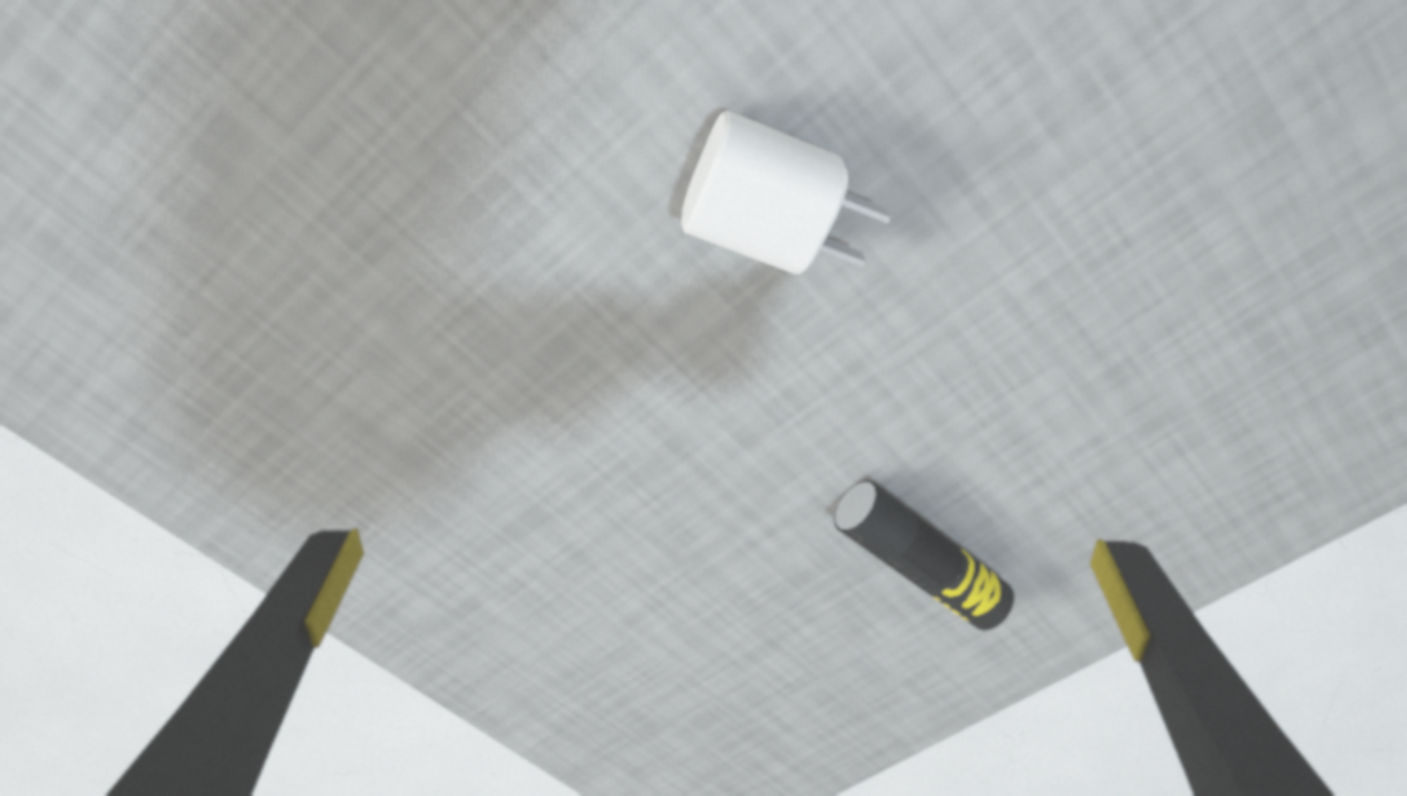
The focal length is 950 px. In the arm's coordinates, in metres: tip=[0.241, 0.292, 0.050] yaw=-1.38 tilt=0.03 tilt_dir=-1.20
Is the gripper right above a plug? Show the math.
Plug: pixel (770, 196)
Going straight down, the gripper lands at: (710, 199)
Offset right in the picture ~ 0.013 m
Offset up in the picture ~ 0.000 m
Picture right, in the arm's axes = (cos(yaw), sin(yaw)) = (cos(-1.38), sin(-1.38)) = (0.190, -0.982)
Picture up, in the arm's axes = (-sin(yaw), cos(yaw)) = (0.982, 0.190)
Move = offset right * picture right + offset up * picture up = 0.013 * (0.190, -0.982) + 0.000 * (0.982, 0.190) = (0.002, -0.013) m
Goal = tip + move = (0.241, 0.292) + (0.002, -0.013) = (0.243, 0.279) m
Length of the move = sqrt(0.002**2 + (-0.013)**2) = 0.013 m
Lined up (within 0.02 m)? 0.013 < 0.02, so yes
